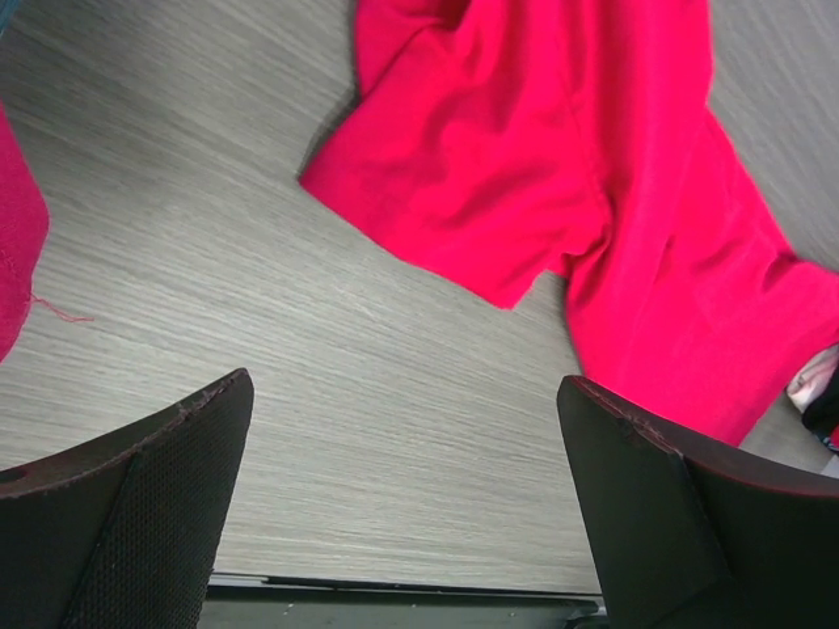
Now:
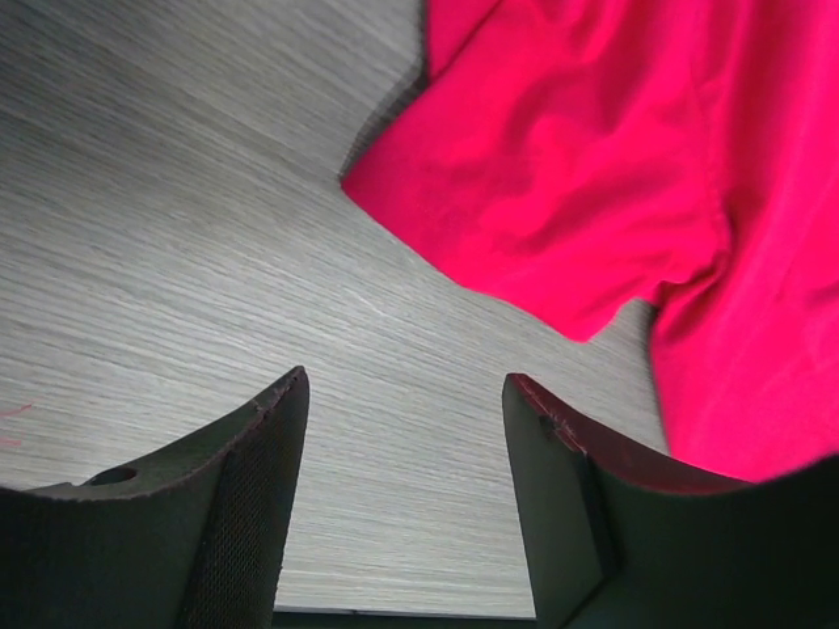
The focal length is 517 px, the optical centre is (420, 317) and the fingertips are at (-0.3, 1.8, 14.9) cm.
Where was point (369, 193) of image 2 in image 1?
[321, 187]
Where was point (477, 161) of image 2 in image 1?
[404, 159]
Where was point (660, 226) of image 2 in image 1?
[554, 206]
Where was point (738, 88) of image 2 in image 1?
[599, 97]
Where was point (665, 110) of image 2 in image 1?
[547, 116]
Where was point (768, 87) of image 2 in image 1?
[619, 94]
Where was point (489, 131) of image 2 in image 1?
[410, 136]
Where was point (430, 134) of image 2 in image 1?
[365, 139]
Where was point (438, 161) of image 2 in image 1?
[373, 160]
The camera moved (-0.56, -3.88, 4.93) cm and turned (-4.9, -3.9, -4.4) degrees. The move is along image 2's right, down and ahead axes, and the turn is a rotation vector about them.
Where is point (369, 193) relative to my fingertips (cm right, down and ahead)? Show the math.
In image 1: (321, 187)
Lens distortion: small
With the camera's turn undone = (321, 187) rotated by (4.9, 3.9, 4.4) degrees = (367, 134)
Shift in y = 134 - 193 = -59 px
Pixels from centre = 134 - 317 = -183 px
Depth = (focal length × move down - pixels from centre × move ahead) / shift = (517 × (-3.88) - (-183) × 4.93) / (-59) = (-2005.96 - (-902.19)) / (-59) = -1103.77 / (-59) = 18.7 cm
Right of the camera = (x - centre x) × depth / focal length = (369 - 420) × 18.7 / 517 = -1.8 cm
Down from the camera = (y - centre y) × depth / focal length = (193 - 317) × 18.7 / 517 = -4.5 cm
Offset = (right, down, depth) - fingertips = (-1.8, -4.5, 18.7) - (-0.3, 1.8, 14.9) = (-1.5, -6.3, 3.8) cm
Is that point where the fingertips would close? no
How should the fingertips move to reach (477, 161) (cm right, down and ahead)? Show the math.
In image 1: (404, 159)
Lens distortion: small
With the camera's turn undone = (404, 159) rotated by (4.9, 3.9, 4.4) degrees = (454, 110)
Shift in y = 110 - 161 = -51 px
Pixels from centre = 110 - 317 = -207 px
Depth = (focal length × move down - pixels from centre × move ahead) / shift = (517 × (-3.88) - (-207) × 4.93) / (-51) = (-2005.96 - (-1020.51)) / (-51) = -985.45 / (-51) = 19.3 cm
Right of the camera = (x - centre x) × depth / focal length = (477 - 420) × 19.3 / 517 = 2.1 cm
Down from the camera = (y - centre y) × depth / focal length = (161 - 317) × 19.3 / 517 = -5.8 cm
Offset = (right, down, depth) - fingertips = (2.1, -5.8, 19.3) - (-0.3, 1.8, 14.9) = (2.4, -7.6, 4.4) cm
Is that point where the fingertips would close? no
